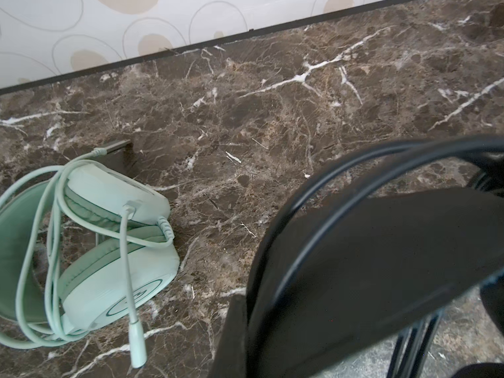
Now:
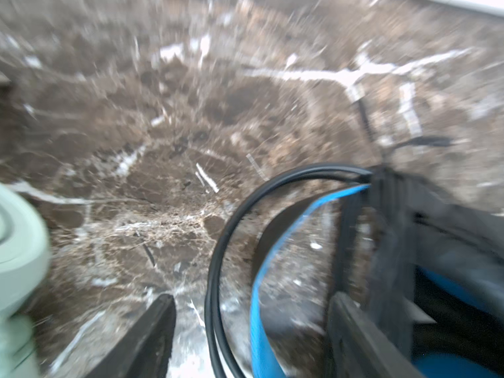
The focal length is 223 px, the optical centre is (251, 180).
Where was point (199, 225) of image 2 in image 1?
[235, 182]
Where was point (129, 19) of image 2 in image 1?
[175, 94]
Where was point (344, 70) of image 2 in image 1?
[296, 75]
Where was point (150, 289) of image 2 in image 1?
[218, 220]
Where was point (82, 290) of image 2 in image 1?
[185, 228]
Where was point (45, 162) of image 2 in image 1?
[154, 172]
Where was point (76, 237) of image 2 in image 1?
[176, 203]
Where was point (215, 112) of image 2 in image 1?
[229, 122]
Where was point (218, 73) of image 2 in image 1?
[225, 103]
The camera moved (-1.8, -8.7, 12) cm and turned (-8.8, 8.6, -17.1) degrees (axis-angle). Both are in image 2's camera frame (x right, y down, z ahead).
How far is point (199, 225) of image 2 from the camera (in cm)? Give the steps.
Same point in image 1: (235, 182)
Lens distortion: small
Corrected for the turn = (235, 182) rotated by (8.8, -8.6, 17.1) degrees = (206, 138)
Parallax in y = 138 - 225 = -87 px
Pixels from centre = 138 - 180 = -42 px
Depth = (focal length * move down - pixels from centre * move ahead) / parallax = (223 * (-8.7) - (-42) * 12) / (-87) = (-1940.1 - (-504)) / (-87) = -1436.1 / (-87) = 16.5 cm
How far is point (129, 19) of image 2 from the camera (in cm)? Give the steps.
Same point in image 1: (175, 94)
Lens distortion: small, but non-square pixels can throw off triangulation
Estimated depth ≈ 17.9 cm
